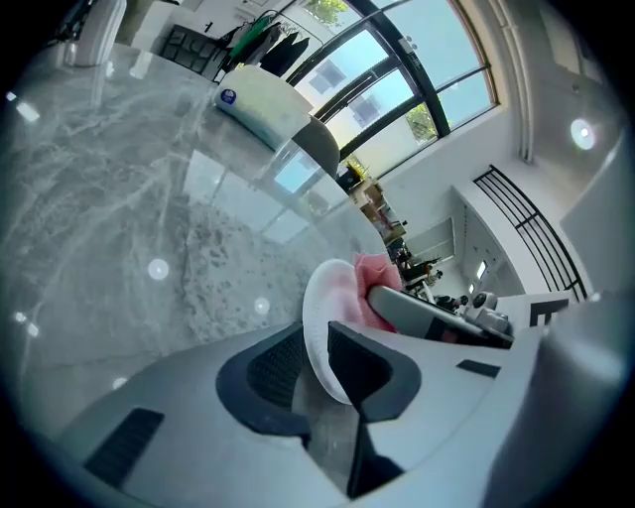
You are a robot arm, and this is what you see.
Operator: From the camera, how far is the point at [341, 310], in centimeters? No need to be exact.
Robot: It's 15cm away.
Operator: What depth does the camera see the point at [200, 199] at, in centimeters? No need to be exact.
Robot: 9cm.
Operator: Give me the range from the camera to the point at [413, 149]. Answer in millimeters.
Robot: About 2482mm.
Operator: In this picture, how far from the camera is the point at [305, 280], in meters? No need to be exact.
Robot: Approximately 0.14m.
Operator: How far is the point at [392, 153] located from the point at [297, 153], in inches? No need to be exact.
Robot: I get 133in.
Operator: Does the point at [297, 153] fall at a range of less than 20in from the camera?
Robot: Yes
